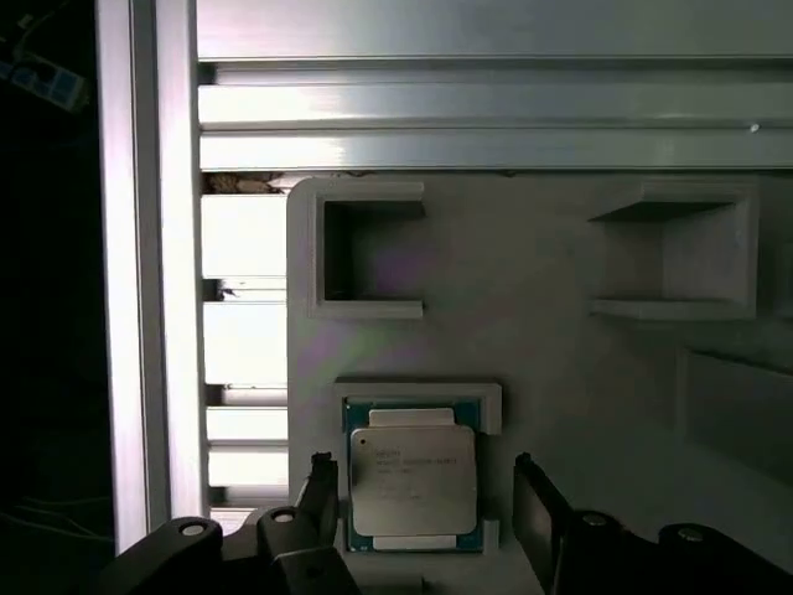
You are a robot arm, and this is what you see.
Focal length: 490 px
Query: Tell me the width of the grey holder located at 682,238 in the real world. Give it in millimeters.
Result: ~46 mm
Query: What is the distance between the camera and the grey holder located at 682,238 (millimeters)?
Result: ~163 mm
